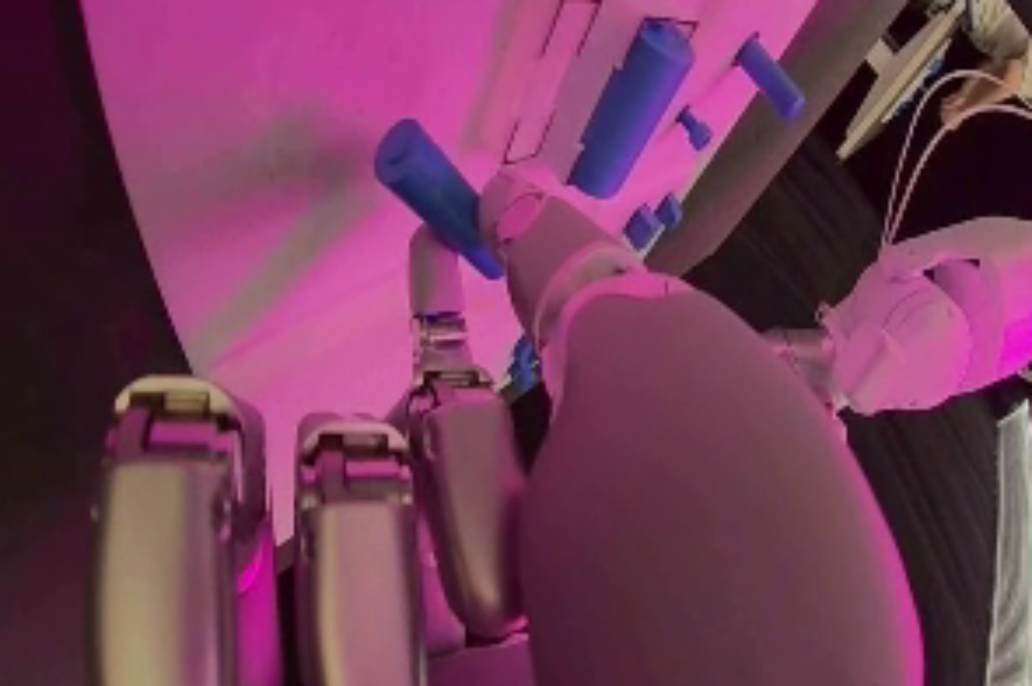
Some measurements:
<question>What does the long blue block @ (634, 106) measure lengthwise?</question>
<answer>6.5 centimetres</answer>
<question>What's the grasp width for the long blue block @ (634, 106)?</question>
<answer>2.4 centimetres</answer>
